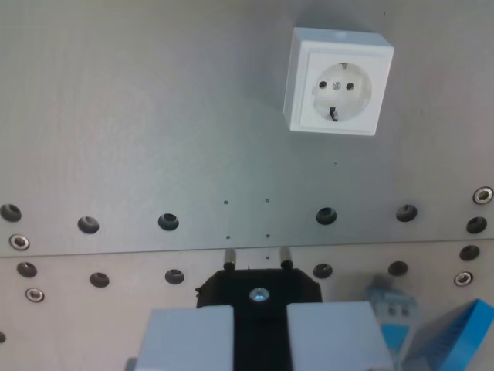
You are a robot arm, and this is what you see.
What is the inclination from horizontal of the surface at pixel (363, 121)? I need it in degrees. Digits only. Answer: 2
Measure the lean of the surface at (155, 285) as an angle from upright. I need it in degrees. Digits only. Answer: 90
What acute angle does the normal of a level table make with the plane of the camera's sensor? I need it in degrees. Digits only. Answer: 62
